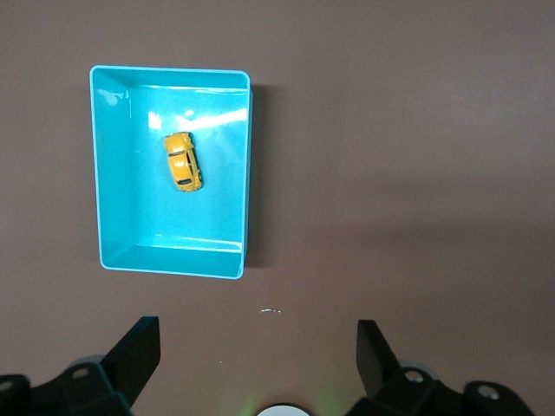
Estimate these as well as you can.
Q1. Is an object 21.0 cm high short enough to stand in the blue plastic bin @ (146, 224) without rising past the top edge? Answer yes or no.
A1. no

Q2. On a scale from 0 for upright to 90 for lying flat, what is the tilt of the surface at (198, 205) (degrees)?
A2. 89

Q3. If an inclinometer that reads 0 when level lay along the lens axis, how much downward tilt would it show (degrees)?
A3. 77

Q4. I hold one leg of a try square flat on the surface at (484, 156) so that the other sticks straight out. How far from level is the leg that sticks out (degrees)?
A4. 90

